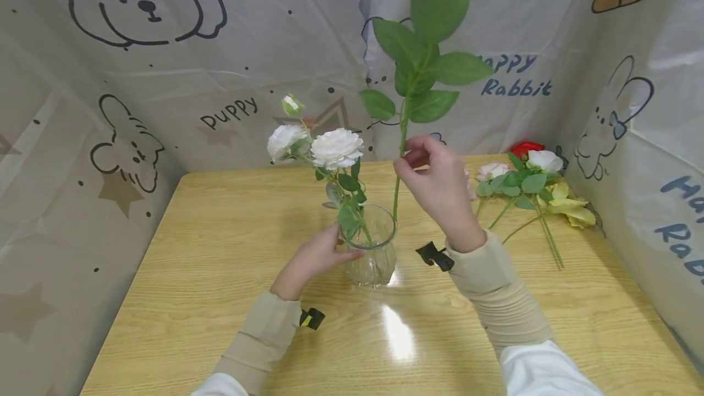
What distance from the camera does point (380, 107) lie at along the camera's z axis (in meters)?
0.287

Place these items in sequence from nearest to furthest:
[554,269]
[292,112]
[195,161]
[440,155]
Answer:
[440,155]
[292,112]
[554,269]
[195,161]

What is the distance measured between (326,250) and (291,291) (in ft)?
0.254

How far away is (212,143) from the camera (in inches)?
26.42

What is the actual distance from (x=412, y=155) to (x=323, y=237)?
189 millimetres

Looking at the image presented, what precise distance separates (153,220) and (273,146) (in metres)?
0.455

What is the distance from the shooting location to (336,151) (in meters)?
0.358

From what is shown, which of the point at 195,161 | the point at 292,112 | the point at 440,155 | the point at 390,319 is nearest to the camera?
the point at 440,155

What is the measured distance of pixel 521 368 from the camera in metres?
0.271

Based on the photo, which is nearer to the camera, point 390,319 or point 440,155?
point 440,155

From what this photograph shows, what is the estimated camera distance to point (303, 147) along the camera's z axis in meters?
0.434

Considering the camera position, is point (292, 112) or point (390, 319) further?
point (390, 319)

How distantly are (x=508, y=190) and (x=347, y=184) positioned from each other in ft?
1.415

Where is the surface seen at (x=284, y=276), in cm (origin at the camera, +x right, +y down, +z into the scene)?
(-10.1, 11.8, 37.3)

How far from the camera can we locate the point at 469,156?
0.758 m

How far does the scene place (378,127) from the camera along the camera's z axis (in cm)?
66.5

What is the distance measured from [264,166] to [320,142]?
43.8 cm

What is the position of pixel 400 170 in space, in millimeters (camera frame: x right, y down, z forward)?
(48, -35, 311)

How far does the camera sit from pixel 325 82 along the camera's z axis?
1.795 feet

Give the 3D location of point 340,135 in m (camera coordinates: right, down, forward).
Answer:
(-0.023, -0.094, 0.368)

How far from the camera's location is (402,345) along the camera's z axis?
47.4 cm

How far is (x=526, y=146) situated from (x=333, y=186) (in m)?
0.554

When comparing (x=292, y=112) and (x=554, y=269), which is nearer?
(x=292, y=112)
